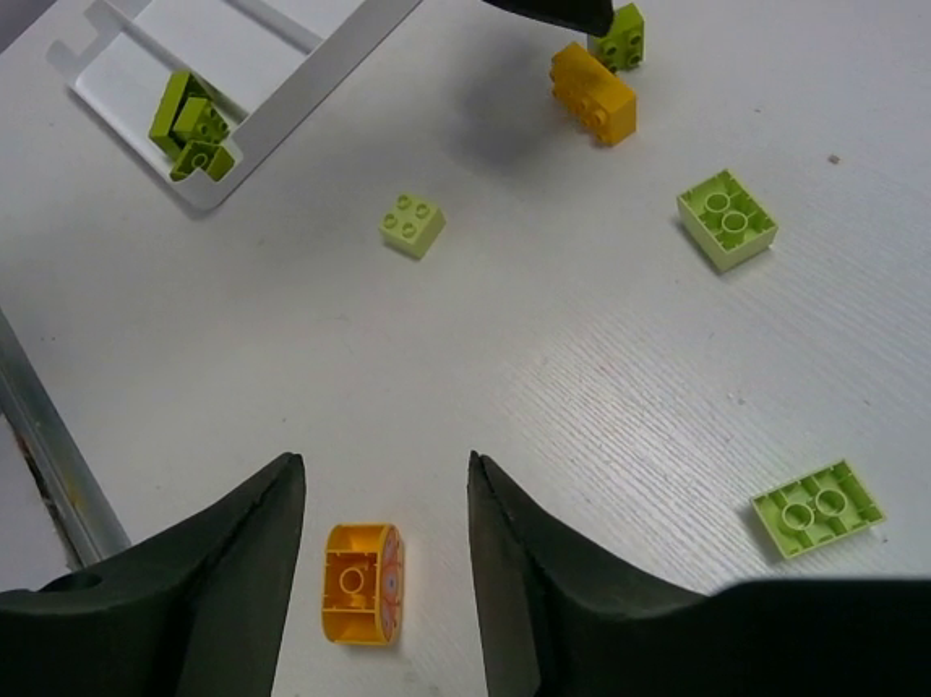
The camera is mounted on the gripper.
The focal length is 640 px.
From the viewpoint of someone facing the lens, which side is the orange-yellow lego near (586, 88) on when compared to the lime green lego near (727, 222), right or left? right
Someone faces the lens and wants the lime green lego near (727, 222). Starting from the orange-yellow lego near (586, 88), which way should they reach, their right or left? left
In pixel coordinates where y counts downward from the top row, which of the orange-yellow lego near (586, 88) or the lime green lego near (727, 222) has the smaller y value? the orange-yellow lego
